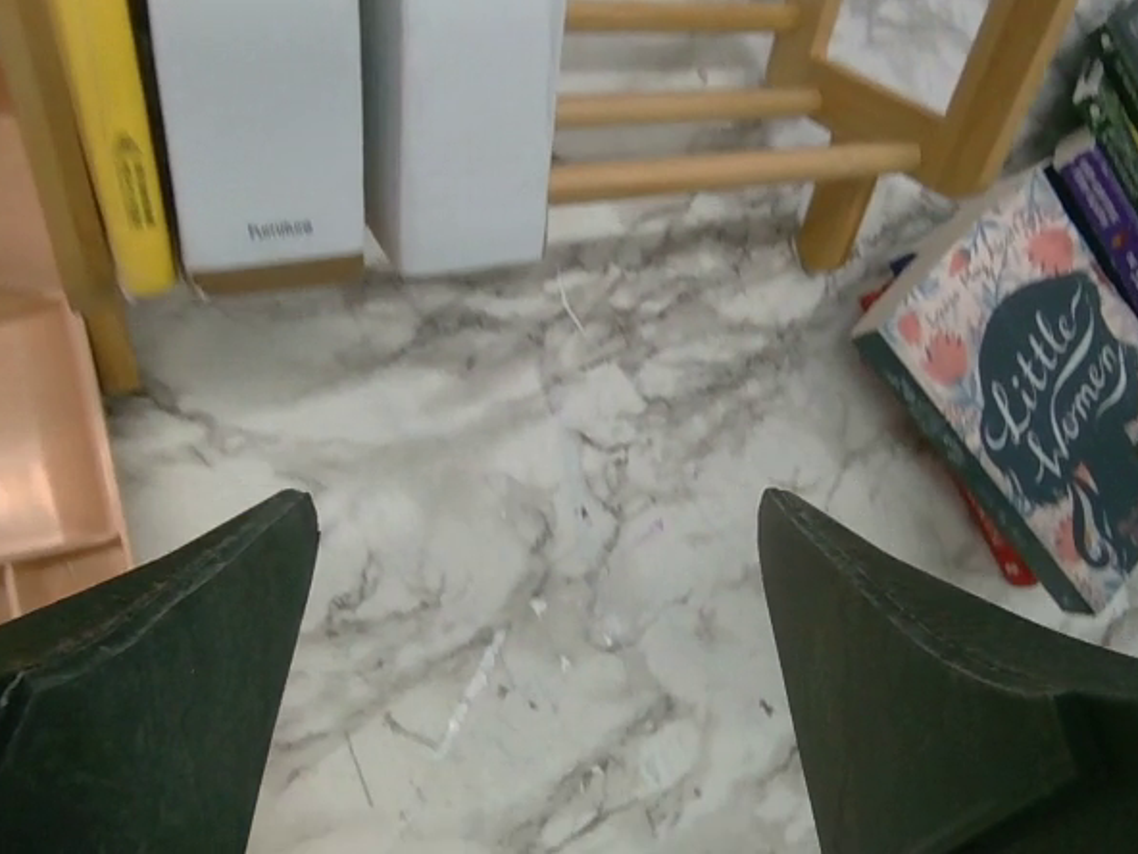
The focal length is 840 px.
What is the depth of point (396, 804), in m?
0.328
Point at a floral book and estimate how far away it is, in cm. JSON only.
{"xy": [1017, 358], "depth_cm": 42.2}
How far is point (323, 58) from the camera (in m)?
0.179
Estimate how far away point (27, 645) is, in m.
0.079
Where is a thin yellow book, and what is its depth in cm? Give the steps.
Position in the image: (122, 147)
Edge pixels: (77, 116), (145, 102)
Size in pixels = √((145 − 77)² + (116 − 102)²) = 69 px
True size ≈ 1.4 cm
Depth = focal length × true size ÷ size in pixels = 840 × 1.4 ÷ 69 = 17.0 cm
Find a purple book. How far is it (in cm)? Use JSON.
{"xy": [1113, 227], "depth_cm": 47.0}
